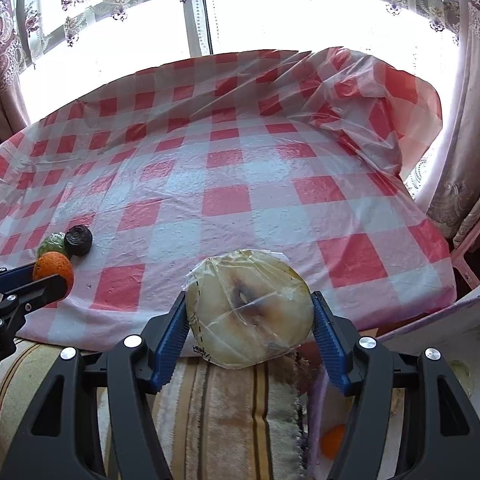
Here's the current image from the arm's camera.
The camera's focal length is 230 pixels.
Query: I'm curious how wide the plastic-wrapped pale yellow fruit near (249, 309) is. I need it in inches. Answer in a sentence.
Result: The true width of the plastic-wrapped pale yellow fruit near (249, 309) is 2.4 in.
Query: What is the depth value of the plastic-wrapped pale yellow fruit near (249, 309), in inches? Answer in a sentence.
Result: In camera coordinates, the plastic-wrapped pale yellow fruit near (249, 309) has a depth of 4.2 in.
